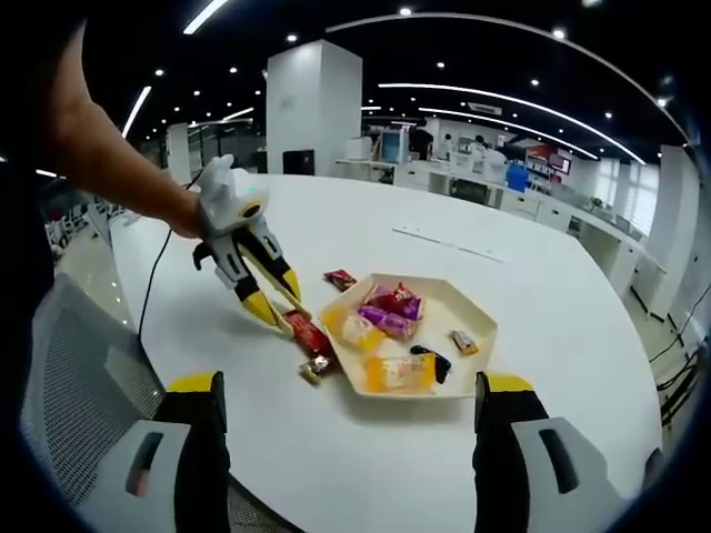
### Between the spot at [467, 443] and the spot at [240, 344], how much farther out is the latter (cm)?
My estimate is 10.4cm.

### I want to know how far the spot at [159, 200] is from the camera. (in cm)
I'd estimate 22.1cm.

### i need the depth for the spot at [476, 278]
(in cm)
Maybe 40.4cm.

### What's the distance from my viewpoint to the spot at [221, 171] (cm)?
About 20.3cm from the camera.

